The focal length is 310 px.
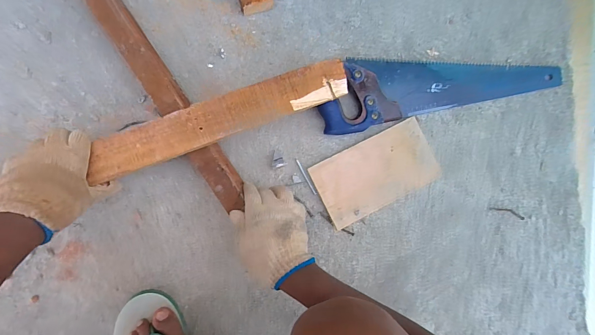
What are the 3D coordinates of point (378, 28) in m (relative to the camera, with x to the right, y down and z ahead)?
(0.153, -0.264, 0.594)

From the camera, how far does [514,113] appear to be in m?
0.62

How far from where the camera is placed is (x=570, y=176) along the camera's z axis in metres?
0.63

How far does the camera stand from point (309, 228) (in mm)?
564

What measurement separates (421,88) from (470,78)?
10.4 centimetres

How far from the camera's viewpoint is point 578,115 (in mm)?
1798

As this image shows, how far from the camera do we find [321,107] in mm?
562

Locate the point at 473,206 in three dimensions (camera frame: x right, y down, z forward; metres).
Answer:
(0.342, 0.076, 0.610)

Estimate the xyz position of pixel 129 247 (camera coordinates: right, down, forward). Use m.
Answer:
(-0.291, 0.138, 0.544)

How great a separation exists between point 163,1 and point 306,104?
12.09 inches

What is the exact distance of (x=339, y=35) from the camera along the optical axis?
58.6cm

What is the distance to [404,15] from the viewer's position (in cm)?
60.2

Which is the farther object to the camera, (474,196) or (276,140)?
(474,196)

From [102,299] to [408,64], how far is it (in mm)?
696

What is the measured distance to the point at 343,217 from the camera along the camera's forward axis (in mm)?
573

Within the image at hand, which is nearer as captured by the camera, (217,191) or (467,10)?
(217,191)

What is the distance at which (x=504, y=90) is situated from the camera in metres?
0.60

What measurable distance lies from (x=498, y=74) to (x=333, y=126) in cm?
34.5

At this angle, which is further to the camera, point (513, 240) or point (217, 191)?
point (513, 240)

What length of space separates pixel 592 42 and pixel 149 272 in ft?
8.13

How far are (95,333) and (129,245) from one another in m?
0.16
